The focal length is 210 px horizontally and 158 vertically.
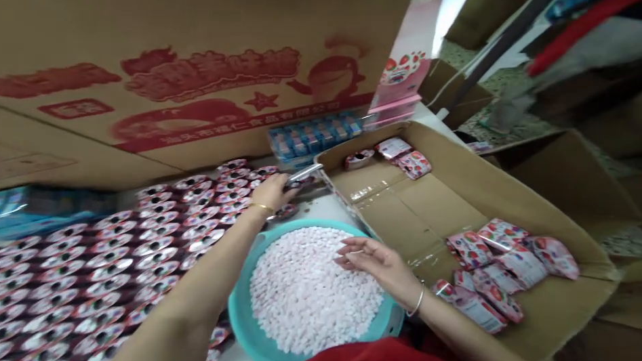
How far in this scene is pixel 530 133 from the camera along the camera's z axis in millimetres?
1352

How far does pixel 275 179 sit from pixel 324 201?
192 mm

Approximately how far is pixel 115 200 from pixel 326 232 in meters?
0.66

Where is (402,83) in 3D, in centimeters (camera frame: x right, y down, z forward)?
(21.7, -34.2, 51.6)

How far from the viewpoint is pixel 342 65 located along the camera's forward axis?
323 millimetres

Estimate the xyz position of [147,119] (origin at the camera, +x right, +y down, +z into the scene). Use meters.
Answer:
(-0.302, -0.141, 0.357)

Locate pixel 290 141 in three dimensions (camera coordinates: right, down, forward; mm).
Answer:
(-68, -119, 472)

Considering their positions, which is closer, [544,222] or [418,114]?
[544,222]

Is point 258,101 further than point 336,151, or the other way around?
point 336,151

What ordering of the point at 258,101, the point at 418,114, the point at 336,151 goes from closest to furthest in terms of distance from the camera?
1. the point at 258,101
2. the point at 336,151
3. the point at 418,114

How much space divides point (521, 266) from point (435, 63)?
48.41 inches

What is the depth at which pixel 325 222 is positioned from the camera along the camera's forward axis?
1.634ft

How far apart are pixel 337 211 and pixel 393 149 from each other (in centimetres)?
27.0

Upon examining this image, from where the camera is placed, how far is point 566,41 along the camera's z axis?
80.8cm

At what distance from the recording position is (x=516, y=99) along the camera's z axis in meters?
1.06

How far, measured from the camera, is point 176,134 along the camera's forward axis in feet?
1.39

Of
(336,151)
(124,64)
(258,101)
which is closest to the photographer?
(124,64)

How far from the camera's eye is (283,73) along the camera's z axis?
312mm

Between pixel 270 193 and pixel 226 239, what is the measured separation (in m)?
0.13

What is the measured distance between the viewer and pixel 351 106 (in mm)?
478

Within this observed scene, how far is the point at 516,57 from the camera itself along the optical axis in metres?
0.45

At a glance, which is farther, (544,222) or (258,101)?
(544,222)

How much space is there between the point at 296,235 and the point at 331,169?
0.25 m
